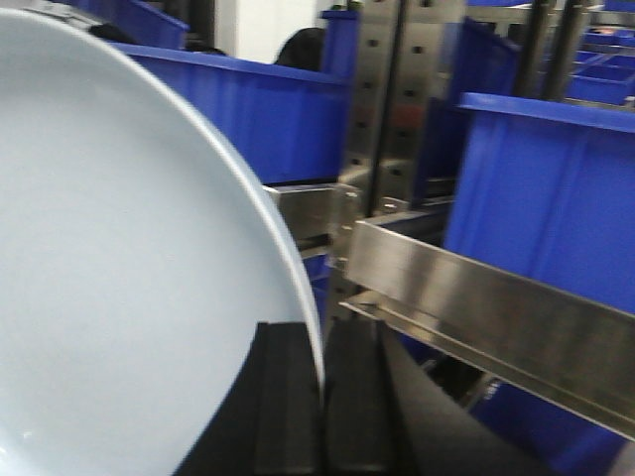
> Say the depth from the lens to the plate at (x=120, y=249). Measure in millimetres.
151
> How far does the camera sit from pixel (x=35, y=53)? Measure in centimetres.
14.1
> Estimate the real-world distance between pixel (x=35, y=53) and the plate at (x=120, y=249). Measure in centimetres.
6.1
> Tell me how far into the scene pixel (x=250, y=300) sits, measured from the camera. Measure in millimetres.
138
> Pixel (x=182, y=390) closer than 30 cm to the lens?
yes
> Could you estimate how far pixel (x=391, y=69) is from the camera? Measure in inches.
23.2
